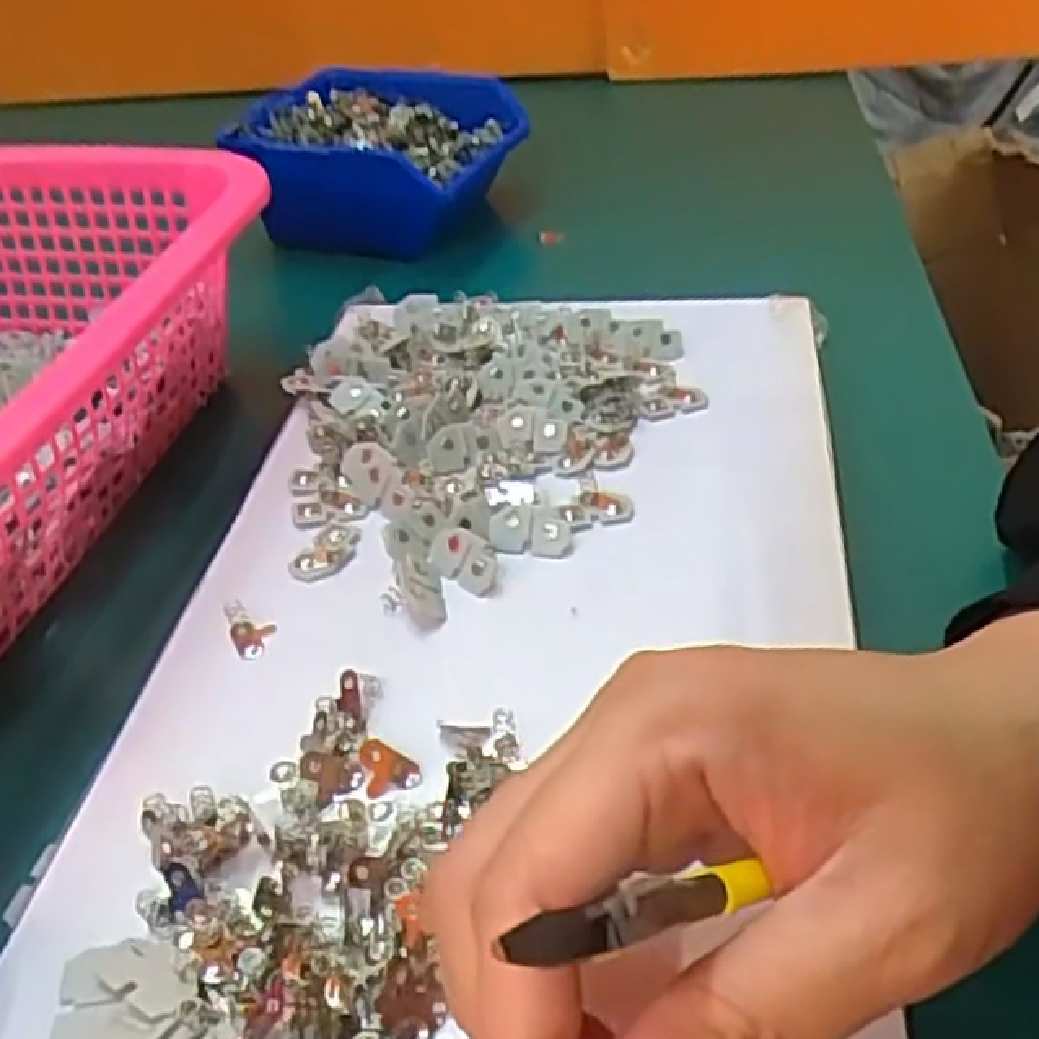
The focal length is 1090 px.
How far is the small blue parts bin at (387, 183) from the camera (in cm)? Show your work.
Edge pixels: (216, 138), (511, 152)
Physical size ~ 16.6 cm
Apparent size = sqrt((511 - 216)**2 + (152 - 138)**2) = 295 px
Distance = focal length * physical size / apparent size = 1090 * 16.6 / 295 = 61.3 cm
